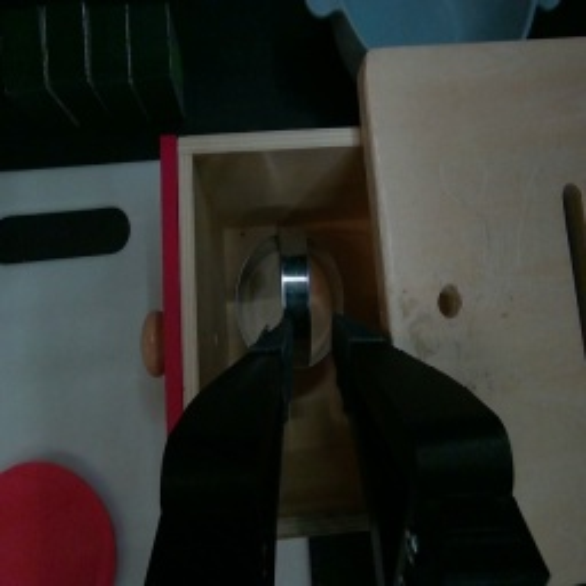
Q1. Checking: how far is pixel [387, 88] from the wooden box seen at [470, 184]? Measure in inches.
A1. about 1.6 inches

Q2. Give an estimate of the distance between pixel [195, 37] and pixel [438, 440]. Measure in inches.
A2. about 9.6 inches

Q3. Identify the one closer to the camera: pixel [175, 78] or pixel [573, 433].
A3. pixel [573, 433]

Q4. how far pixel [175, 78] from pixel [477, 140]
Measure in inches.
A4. about 6.4 inches

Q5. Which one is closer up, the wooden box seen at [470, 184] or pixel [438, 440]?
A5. pixel [438, 440]

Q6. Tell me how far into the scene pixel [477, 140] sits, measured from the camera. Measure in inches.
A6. about 5.1 inches

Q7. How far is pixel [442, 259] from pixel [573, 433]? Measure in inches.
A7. about 2.5 inches

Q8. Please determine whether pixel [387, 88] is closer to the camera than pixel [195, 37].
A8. yes

